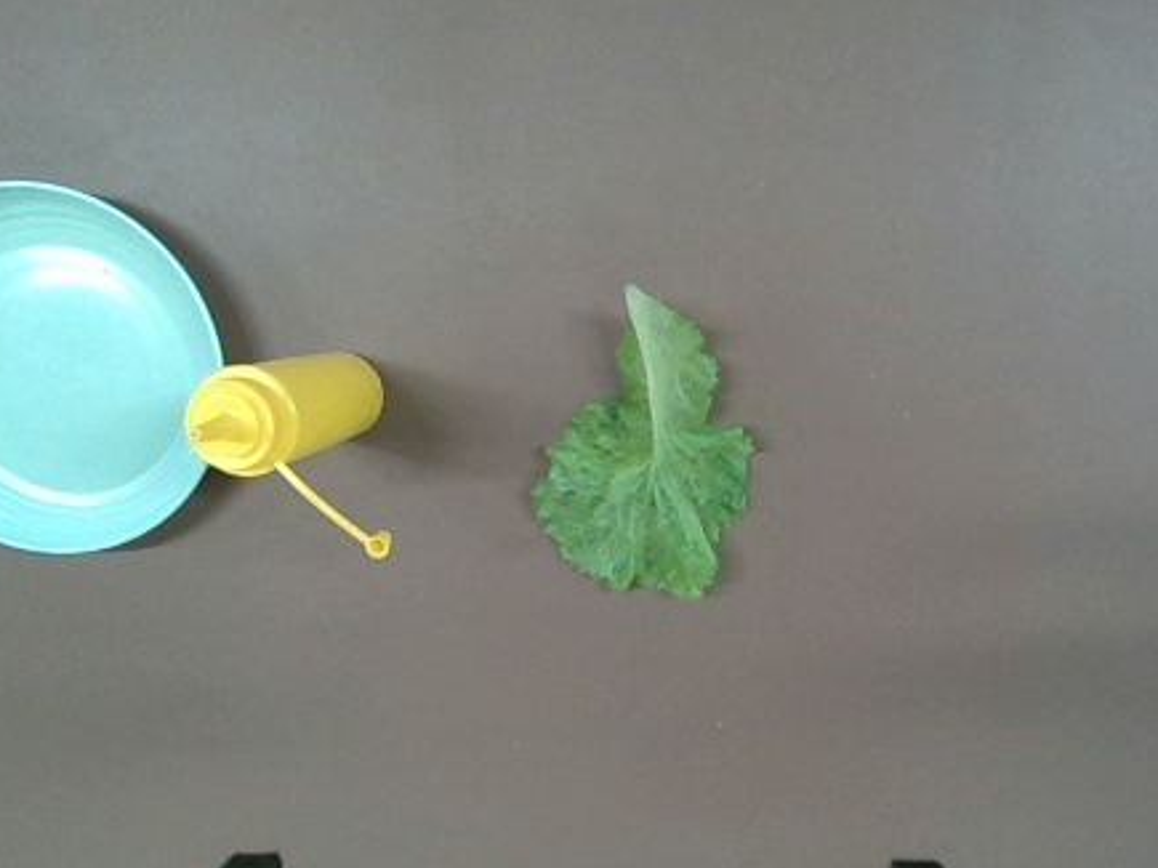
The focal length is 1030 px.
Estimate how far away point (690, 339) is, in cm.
55.3
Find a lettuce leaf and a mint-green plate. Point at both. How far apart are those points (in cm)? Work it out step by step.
Lettuce leaf: pixel (637, 499), depth: about 57.0 cm
Mint-green plate: pixel (33, 334), depth: about 56.4 cm
Offset in the image plane: about 34.6 cm
Depth offset = 57.0 - 56.4 = 0.6 cm
Total distance = sqrt(offset in the image plane^2 + depth offset^2) = sqrt(34.6^2 + 0.6^2) = 34.6 cm
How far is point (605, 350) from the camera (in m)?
0.57
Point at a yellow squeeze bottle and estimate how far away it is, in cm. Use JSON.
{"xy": [259, 419], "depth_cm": 42.8}
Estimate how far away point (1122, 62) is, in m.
0.53
